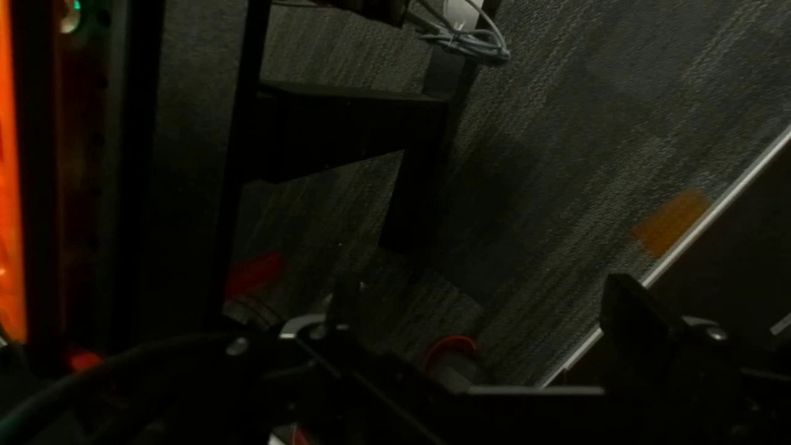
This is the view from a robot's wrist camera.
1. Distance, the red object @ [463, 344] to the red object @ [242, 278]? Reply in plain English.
The 3D distance between the red object @ [463, 344] and the red object @ [242, 278] comes to 81.9 cm.
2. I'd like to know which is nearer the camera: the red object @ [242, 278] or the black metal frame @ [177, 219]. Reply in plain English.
Between the red object @ [242, 278] and the black metal frame @ [177, 219], the one more in the foreground is the black metal frame.
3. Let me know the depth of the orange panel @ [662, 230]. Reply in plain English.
The depth at the orange panel @ [662, 230] is 90.0 cm.
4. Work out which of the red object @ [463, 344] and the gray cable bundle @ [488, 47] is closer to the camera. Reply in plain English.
When the red object @ [463, 344] and the gray cable bundle @ [488, 47] are compared by distance to the camera, the closer is the gray cable bundle.
